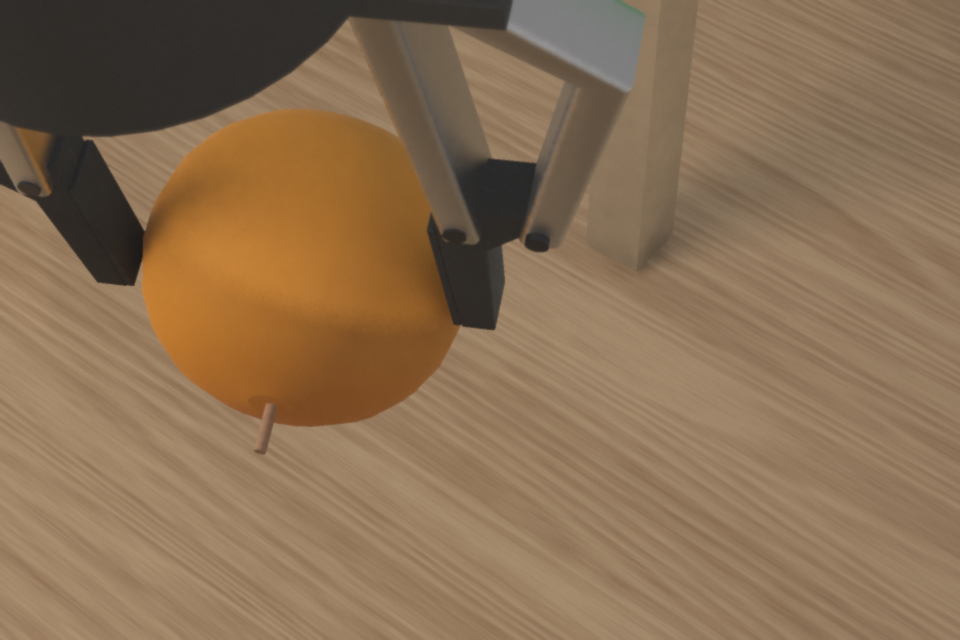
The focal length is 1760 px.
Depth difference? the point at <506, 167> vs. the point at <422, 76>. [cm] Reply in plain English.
Depth difference is 4.2 cm.
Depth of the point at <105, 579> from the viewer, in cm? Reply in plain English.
It's 147.8 cm away.
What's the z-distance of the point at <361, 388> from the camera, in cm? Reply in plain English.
Somewhere near 35.2 cm.
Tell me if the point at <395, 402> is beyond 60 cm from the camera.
No
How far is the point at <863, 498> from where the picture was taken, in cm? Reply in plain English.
It's roughly 152.4 cm from the lens.
